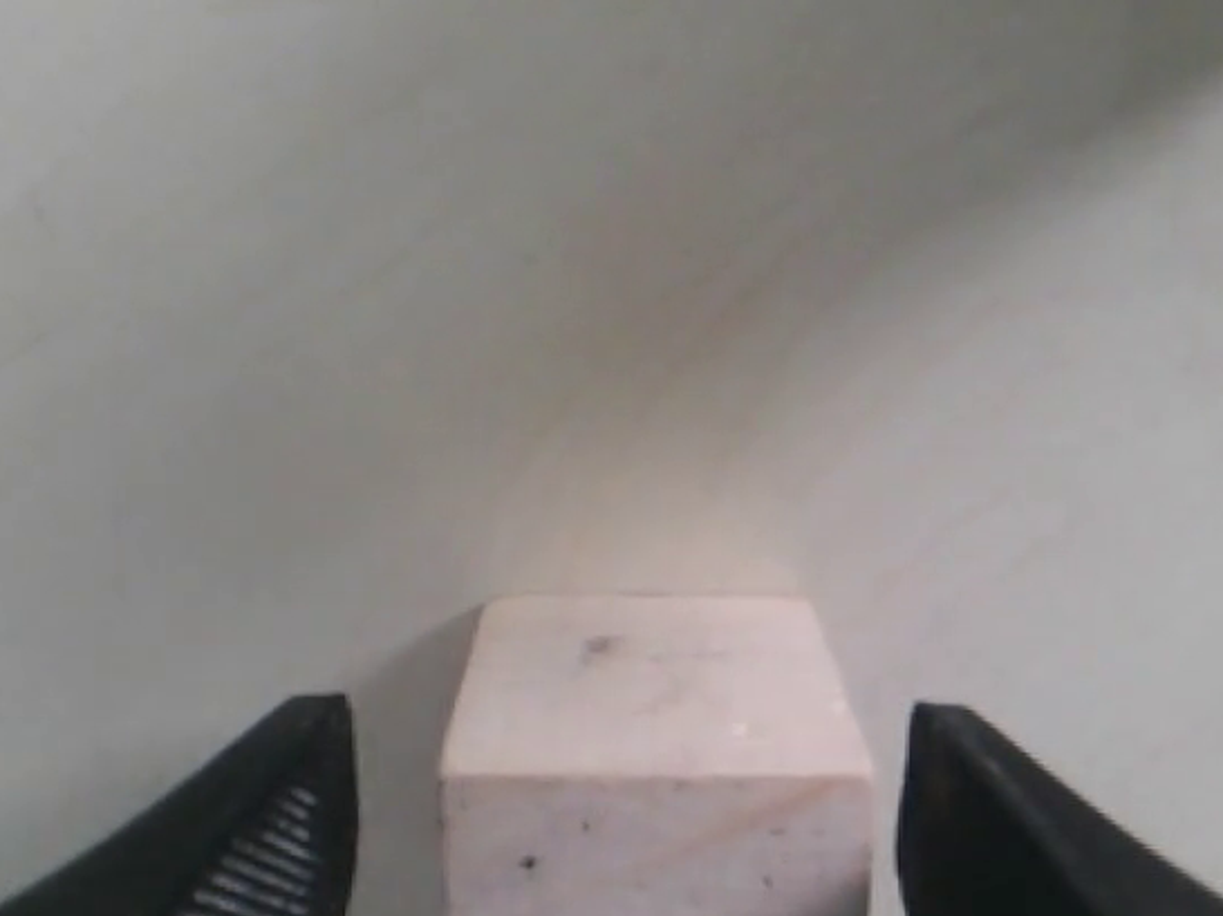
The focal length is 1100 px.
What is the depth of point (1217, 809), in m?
0.147
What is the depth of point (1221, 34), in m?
0.119
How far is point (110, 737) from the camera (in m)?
0.143
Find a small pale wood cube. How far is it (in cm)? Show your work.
Pixel: (659, 762)
Endpoints: (446, 836), (870, 836)
Size in pixels = 870 − 446 = 424 px
Physical size ≈ 3.9 cm
Depth = focal length × physical size / size in pixels = 1100 × 3.9 / 424 = 10.1 cm
